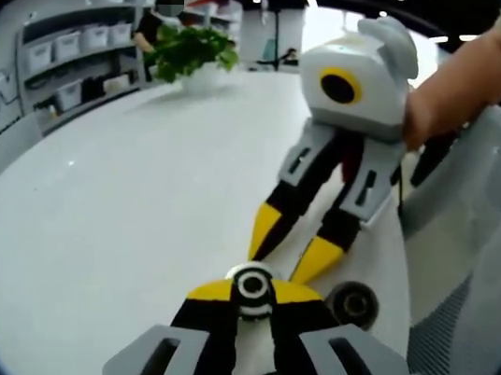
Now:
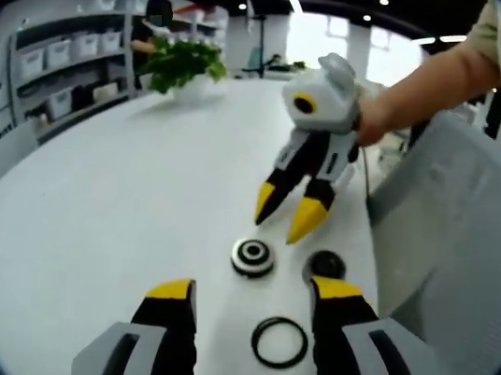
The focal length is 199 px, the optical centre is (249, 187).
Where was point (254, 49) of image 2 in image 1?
[269, 41]
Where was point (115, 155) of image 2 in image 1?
[111, 148]
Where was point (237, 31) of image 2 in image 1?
[252, 24]
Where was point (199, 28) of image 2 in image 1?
[213, 21]
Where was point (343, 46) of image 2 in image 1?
hidden
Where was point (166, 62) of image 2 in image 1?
[173, 49]
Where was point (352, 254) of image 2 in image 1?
[382, 284]
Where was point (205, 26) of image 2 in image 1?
[218, 19]
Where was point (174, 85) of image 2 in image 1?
[181, 73]
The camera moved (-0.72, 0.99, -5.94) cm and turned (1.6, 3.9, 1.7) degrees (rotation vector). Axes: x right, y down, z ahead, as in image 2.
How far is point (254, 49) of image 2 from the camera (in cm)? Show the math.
Same point in image 1: (269, 41)
Lens distortion: too large to triangulate
Depth ≈ 164.5 cm
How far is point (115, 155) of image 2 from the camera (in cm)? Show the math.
Same point in image 1: (111, 148)
Lens distortion: too large to triangulate
Depth ≈ 38.5 cm
